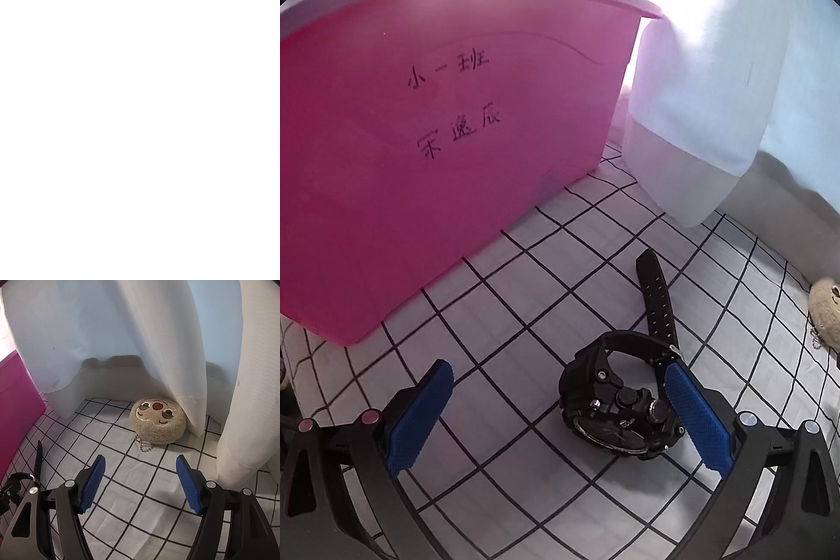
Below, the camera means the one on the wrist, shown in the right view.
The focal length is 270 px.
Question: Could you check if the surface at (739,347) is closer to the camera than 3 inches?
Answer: nope

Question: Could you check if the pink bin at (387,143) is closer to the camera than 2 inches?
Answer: nope

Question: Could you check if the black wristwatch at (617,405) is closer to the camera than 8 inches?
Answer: yep

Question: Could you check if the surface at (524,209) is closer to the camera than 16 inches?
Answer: yep

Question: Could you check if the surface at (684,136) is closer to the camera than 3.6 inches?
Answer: nope

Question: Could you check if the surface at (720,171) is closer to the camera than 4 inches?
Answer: nope

